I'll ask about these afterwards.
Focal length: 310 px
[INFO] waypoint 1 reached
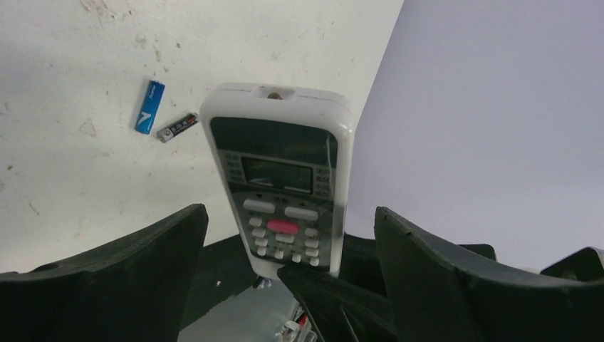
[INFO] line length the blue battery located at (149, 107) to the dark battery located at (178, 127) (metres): 0.036
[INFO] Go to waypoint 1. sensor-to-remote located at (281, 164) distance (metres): 0.112
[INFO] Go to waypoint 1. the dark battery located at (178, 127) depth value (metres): 0.274
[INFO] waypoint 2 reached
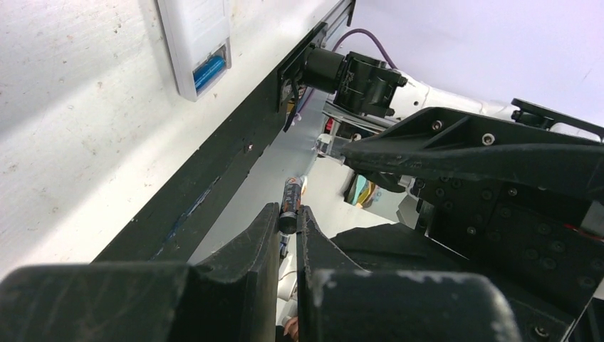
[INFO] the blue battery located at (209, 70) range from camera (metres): 0.237
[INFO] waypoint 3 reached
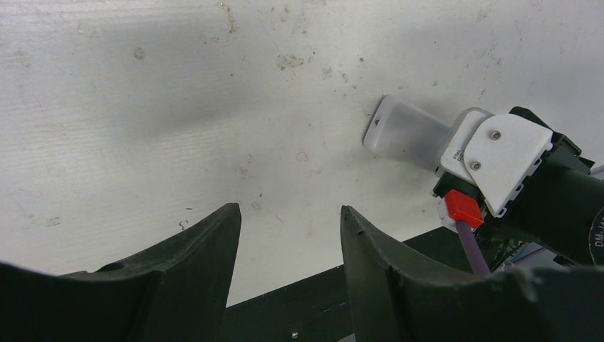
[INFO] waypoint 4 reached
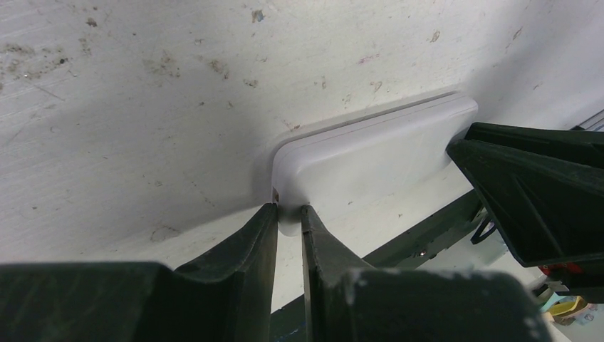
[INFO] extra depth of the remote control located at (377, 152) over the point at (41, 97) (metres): 0.071
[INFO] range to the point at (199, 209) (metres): 0.135
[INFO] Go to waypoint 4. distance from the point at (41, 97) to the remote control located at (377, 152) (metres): 0.128
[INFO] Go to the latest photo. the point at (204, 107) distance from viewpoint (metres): 0.106
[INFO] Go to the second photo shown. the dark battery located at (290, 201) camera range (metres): 0.148
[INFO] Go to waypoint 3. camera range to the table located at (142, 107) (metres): 0.202
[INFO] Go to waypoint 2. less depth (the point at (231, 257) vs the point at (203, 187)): point at (231, 257)
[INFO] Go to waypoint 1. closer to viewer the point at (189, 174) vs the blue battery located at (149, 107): blue battery located at (149, 107)
